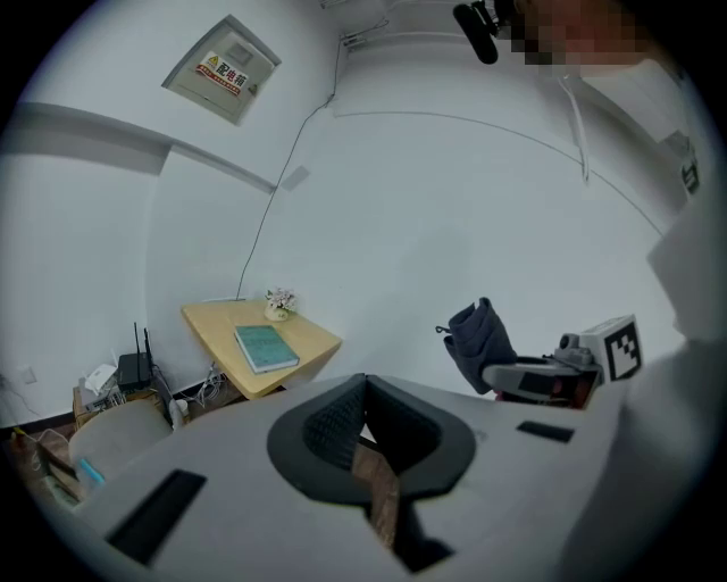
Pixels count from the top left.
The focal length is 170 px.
Is the spot at (319, 151) at a shallower depth than the spot at (260, 391)? Yes or no? -> no
Is the spot at (310, 140) at a shallower depth than the spot at (392, 207)? Yes or no? -> no
Is the spot at (235, 209) at a shallower depth than the spot at (252, 297)? Yes or no? -> yes
Estimate the distance between the camera and the spot at (255, 366). Tell me briefly. -> Roughly 47.4 cm.
What's the distance between the spot at (255, 366) and the spot at (252, 297)? Tell me briefly. -> ~84.1 cm
How much is the distance from the spot at (319, 151) to the spot at (260, 391)? Tell me briefly. -> About 136.5 cm apart.
